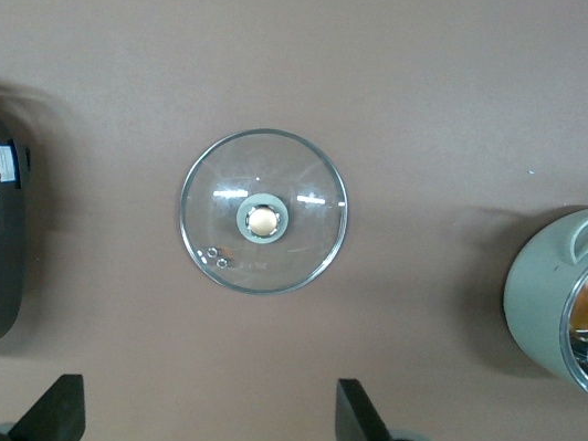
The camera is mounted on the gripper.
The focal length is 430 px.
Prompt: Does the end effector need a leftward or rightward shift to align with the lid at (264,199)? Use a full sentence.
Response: Compared with the jaws, the lid at (264,199) is off to the right.

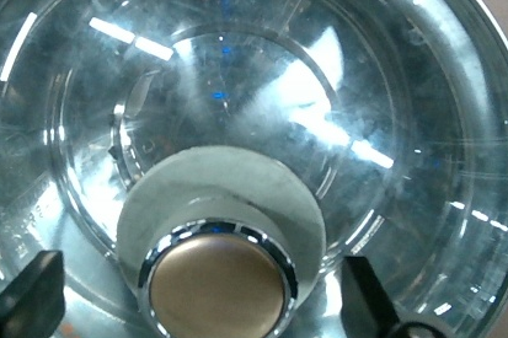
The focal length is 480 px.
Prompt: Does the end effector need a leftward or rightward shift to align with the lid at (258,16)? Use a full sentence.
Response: Compared with the jaws, the lid at (258,16) is off to the right.

